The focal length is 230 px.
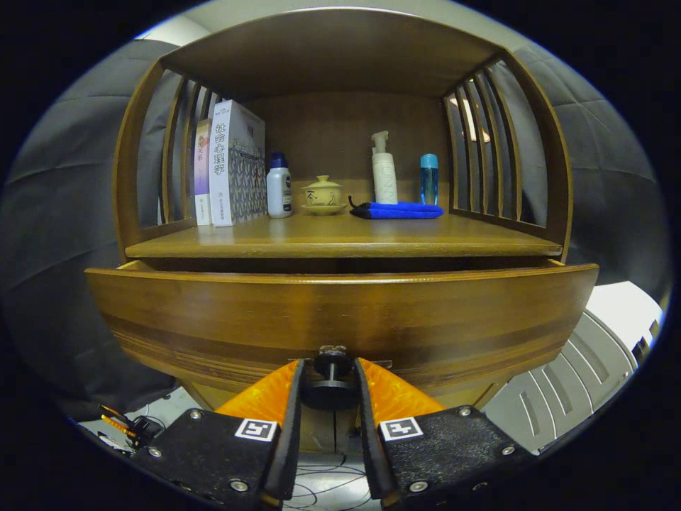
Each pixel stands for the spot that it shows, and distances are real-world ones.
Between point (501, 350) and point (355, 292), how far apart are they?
151 millimetres

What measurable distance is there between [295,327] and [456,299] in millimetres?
110

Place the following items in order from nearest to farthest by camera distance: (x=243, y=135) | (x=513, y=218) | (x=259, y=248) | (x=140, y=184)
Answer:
(x=259, y=248), (x=140, y=184), (x=513, y=218), (x=243, y=135)

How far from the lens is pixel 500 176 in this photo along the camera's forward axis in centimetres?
29.1

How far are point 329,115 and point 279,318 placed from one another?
0.53 meters

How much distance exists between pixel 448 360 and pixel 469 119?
0.49 metres

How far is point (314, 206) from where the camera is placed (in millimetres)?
401

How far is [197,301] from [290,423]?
12.3 cm

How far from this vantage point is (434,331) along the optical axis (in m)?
0.14

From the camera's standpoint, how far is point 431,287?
13.7 cm

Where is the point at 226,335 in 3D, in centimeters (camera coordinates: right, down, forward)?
(-8.5, 6.9, 15.1)

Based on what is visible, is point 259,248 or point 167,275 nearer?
point 167,275

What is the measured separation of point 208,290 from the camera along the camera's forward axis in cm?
14.2

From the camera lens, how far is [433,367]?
152 mm

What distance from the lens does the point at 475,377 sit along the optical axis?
151 mm

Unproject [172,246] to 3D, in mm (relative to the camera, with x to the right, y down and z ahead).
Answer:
(-182, -13, 206)

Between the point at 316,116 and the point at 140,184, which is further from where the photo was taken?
the point at 316,116

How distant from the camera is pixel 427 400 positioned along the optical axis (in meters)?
0.08

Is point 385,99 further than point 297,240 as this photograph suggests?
Yes

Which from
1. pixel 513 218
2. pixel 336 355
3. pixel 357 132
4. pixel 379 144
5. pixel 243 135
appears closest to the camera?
pixel 336 355

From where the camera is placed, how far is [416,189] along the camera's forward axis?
50.6cm

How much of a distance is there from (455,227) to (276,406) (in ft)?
1.00

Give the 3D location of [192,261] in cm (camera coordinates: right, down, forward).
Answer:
(-16.0, 0.6, 21.7)
